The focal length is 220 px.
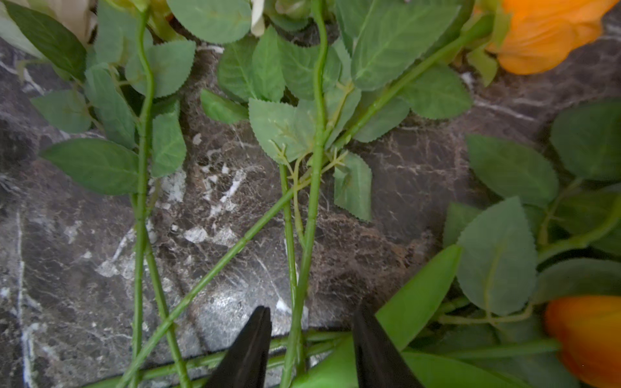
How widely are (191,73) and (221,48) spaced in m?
0.031

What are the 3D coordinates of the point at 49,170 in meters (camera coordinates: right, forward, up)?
(-0.225, 0.189, 0.019)

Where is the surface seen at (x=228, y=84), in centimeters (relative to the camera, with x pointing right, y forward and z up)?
(-6.0, 16.4, 7.7)

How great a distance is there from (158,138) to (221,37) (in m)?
0.075

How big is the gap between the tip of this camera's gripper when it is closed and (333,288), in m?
0.052

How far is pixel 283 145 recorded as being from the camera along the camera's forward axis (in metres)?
0.138

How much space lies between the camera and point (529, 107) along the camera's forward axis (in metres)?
0.140

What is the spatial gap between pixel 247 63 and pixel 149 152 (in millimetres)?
92

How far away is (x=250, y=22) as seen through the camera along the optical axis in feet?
0.469

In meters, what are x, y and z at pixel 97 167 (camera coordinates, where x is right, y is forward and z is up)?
(-0.136, 0.140, 0.016)

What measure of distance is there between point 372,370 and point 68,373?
0.236m

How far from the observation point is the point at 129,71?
0.495 feet

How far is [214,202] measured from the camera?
0.163 m

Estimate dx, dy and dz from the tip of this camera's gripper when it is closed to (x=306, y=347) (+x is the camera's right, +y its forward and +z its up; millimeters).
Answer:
(-1, 44, -40)

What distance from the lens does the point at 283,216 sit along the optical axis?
0.155 metres

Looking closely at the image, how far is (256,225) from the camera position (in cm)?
13.6

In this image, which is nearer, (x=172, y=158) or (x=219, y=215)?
(x=172, y=158)

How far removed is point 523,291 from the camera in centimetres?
10.4

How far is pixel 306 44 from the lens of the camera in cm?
16.8

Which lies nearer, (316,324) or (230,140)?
(316,324)

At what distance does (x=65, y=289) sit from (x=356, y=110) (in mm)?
255

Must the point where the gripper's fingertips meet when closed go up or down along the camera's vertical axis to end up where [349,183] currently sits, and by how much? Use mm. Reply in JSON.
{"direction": "up", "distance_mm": 57}

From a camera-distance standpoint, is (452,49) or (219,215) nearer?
(452,49)

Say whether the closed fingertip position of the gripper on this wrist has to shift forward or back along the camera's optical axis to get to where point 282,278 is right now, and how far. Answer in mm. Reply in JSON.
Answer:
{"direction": "forward", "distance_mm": 54}

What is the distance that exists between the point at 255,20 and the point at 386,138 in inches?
4.47
